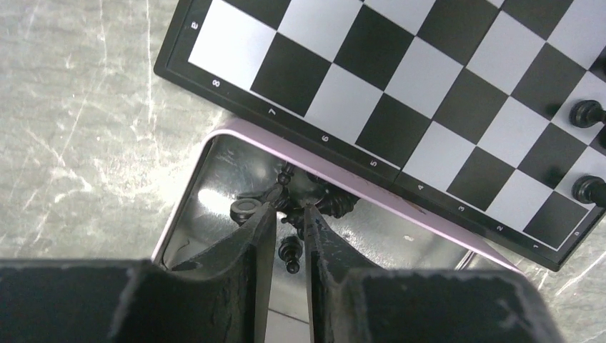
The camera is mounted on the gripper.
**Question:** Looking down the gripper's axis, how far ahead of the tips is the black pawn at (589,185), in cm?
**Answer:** 3.1 centimetres

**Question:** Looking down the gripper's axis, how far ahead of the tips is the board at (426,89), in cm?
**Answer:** 6.0 centimetres

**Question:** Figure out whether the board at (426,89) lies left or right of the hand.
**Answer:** Right

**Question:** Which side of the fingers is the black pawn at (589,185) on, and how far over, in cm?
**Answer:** 17.9 centimetres right

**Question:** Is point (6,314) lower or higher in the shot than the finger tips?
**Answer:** Lower

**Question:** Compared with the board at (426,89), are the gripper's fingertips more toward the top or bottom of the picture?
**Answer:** Bottom

